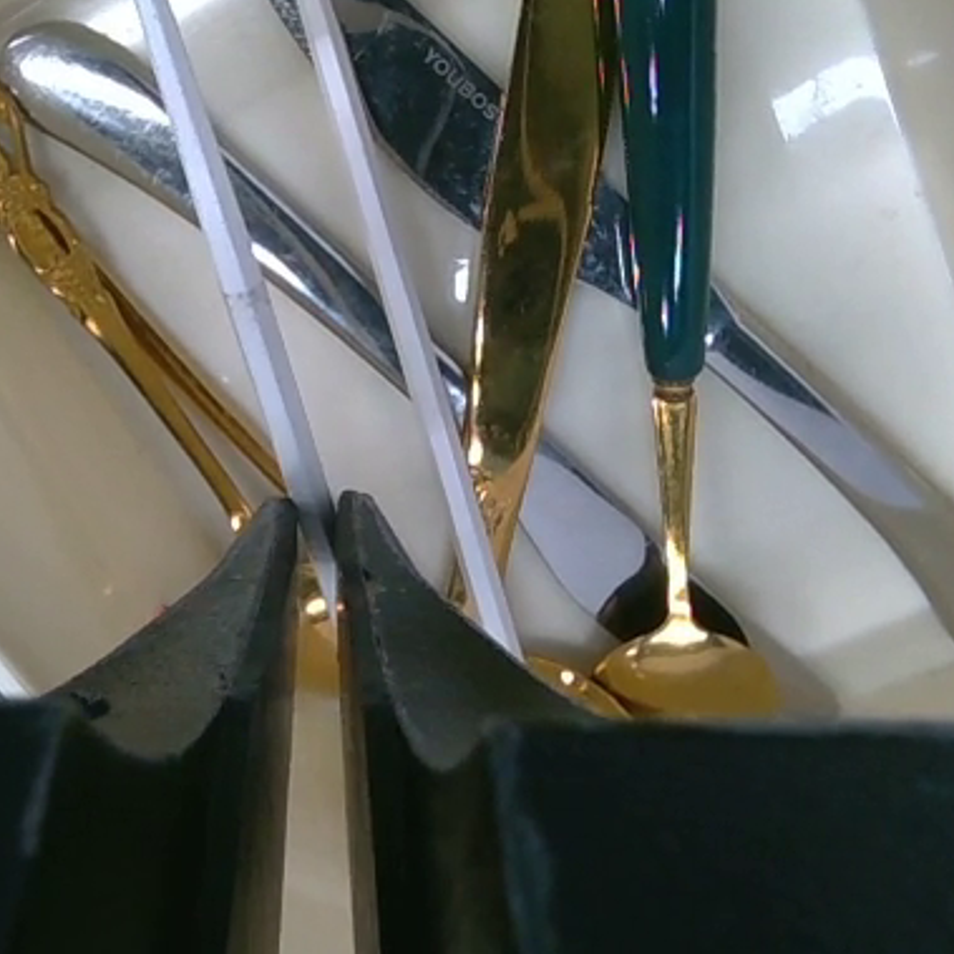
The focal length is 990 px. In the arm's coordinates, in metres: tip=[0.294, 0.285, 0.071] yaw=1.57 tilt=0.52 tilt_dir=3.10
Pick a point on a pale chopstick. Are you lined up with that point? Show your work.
Pale chopstick: pixel (205, 174)
Going straight down, the gripper lands at: (314, 395)
Error right in the picture ~ -0.016 m
Error up in the picture ~ 0.049 m
Picture right, in the arm's axes = (cos(yaw), sin(yaw)) = (cos(1.57), sin(1.57)) = (0.001, 1.000)
Picture up, in the arm's axes = (-sin(yaw), cos(yaw)) = (-1.000, 0.001)
Move = error right * picture right + error up * picture up = -0.016 * (0.001, 1.000) + 0.049 * (-1.000, 0.001) = (-0.049, -0.016) m
Target = tip + move = (0.294, 0.285) + (-0.049, -0.016) = (0.245, 0.269) m
Distance to move = sqrt((-0.049)**2 + (-0.016)**2) = 0.052 m
Lined up (within 0.02 m)? 0.052 >= 0.02, so no
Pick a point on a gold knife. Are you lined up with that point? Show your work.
Gold knife: pixel (544, 149)
Going straight down, the gripper lands at: (314, 395)
Error right in the picture ~ 0.040 m
Error up in the picture ~ 0.049 m
Picture right, in the arm's axes = (cos(yaw), sin(yaw)) = (cos(1.57), sin(1.57)) = (0.001, 1.000)
Picture up, in the arm's axes = (-sin(yaw), cos(yaw)) = (-1.000, 0.001)
Move = error right * picture right + error up * picture up = 0.040 * (0.001, 1.000) + 0.049 * (-1.000, 0.001) = (-0.049, 0.040) m
Target = tip + move = (0.294, 0.285) + (-0.049, 0.040) = (0.245, 0.325) m
Distance to move = sqrt((-0.049)**2 + 0.040**2) = 0.063 m
Lined up (within 0.02 m)? 0.063 >= 0.02, so no
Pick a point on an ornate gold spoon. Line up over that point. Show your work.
Ornate gold spoon: pixel (44, 237)
Going straight down, the gripper lands at: (314, 395)
Error right in the picture ~ -0.049 m
Error up in the picture ~ 0.032 m
Picture right, in the arm's axes = (cos(yaw), sin(yaw)) = (cos(1.57), sin(1.57)) = (0.001, 1.000)
Picture up, in the arm's axes = (-sin(yaw), cos(yaw)) = (-1.000, 0.001)
Move = error right * picture right + error up * picture up = -0.049 * (0.001, 1.000) + 0.032 * (-1.000, 0.001) = (-0.032, -0.049) m
Target = tip + move = (0.294, 0.285) + (-0.032, -0.049) = (0.262, 0.236) m
Distance to move = sqrt((-0.032)**2 + (-0.049)**2) = 0.059 m
Already lined up (within 0.02 m)? 0.059 >= 0.02, so no
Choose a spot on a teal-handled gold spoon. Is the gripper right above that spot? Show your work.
Teal-handled gold spoon: pixel (658, 124)
Going straight down, the gripper lands at: (314, 395)
Error right in the picture ~ 0.058 m
Error up in the picture ~ 0.054 m
Picture right, in the arm's axes = (cos(yaw), sin(yaw)) = (cos(1.57), sin(1.57)) = (0.001, 1.000)
Picture up, in the arm's axes = (-sin(yaw), cos(yaw)) = (-1.000, 0.001)
Move = error right * picture right + error up * picture up = 0.058 * (0.001, 1.000) + 0.054 * (-1.000, 0.001) = (-0.054, 0.058) m
Target = tip + move = (0.294, 0.285) + (-0.054, 0.058) = (0.240, 0.343) m
Distance to move = sqrt((-0.054)**2 + 0.058**2) = 0.079 m
Lined up (within 0.02 m)? 0.079 >= 0.02, so no
